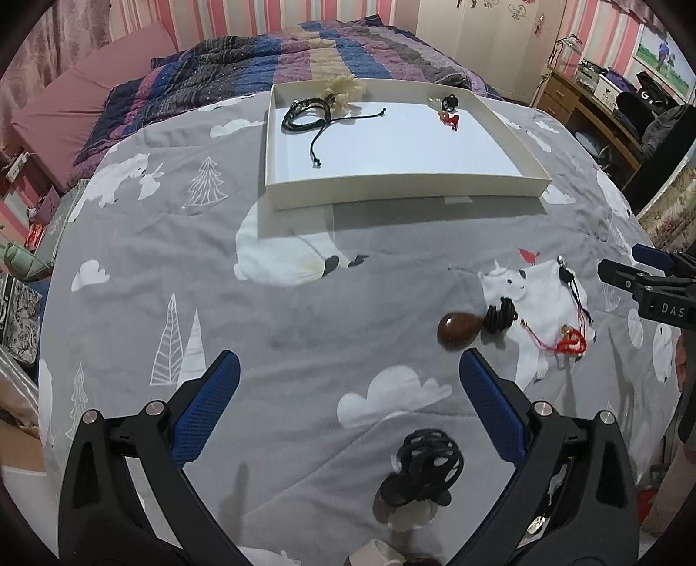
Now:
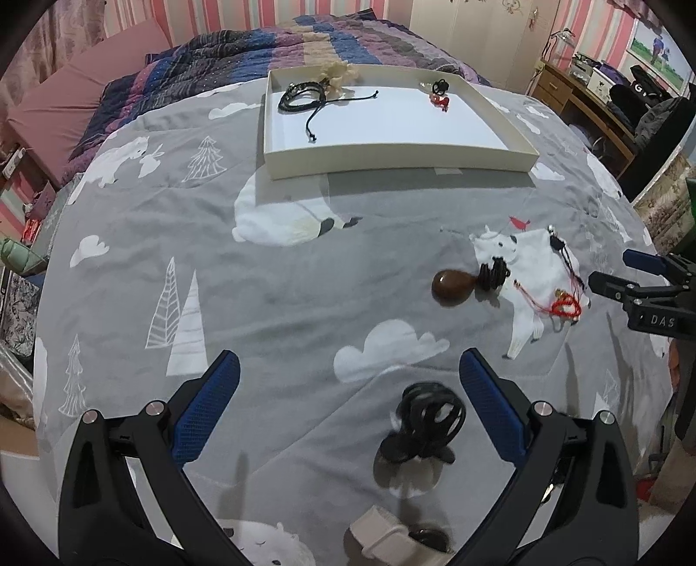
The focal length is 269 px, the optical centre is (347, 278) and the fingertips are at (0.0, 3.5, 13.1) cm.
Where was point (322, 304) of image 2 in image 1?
[326, 350]
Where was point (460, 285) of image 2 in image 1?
[467, 328]
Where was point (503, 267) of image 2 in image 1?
[511, 309]
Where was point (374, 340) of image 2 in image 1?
[377, 386]
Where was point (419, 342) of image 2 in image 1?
[422, 388]
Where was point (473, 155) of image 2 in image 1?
[485, 183]
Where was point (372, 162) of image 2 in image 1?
[379, 193]
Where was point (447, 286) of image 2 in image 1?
[453, 329]
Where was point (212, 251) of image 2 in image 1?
[214, 289]
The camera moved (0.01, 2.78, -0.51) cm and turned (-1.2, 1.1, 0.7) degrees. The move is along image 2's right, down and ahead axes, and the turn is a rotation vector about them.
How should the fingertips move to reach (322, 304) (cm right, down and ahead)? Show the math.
Match in image 1: (326, 350)
Lens distortion: small
Corrected for the turn = (326, 350) rotated by (1.2, -1.1, -0.7) degrees = (322, 344)
Disparity in y = 344 − 304 = 40 px
Pixels from centre = 344 − 278 = 66 px
Depth = (focal length × move down − pixels from centre × move ahead) / disparity = (269 × 2.78 − 66 × (-0.51)) / 40 = (747.82 − (-33.66)) / 40 = 781.48 / 40 = 19.5 cm
Right of the camera = (x − centre x) × depth / focal length = (322 − 347) × 19.5 / 269 = -1.8 cm
Down from the camera = (y − centre y) × depth / focal length = (304 − 278) × 19.5 / 269 = 1.9 cm
Offset = (right, down, depth) − fingertips = (-1.8, 1.9, 19.5) − (0.0, 3.5, 13.1) = (-1.8, -1.6, 6.4) cm
If I closed now, would that point be between the fingertips? no
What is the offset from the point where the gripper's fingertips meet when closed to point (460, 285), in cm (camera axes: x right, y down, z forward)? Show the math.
Match in image 1: (467, 328)
Lens distortion: too large to triangulate
Depth by eye ≈ 19.1 cm
Right of the camera ≈ 8.6 cm
Down from the camera ≈ 0.6 cm
Offset = (right, down, depth) − fingertips = (8.6, 0.6, 19.1) − (0.0, 3.5, 13.1) = (8.6, -2.9, 6.0) cm
If I closed now, would that point be between the fingertips? no
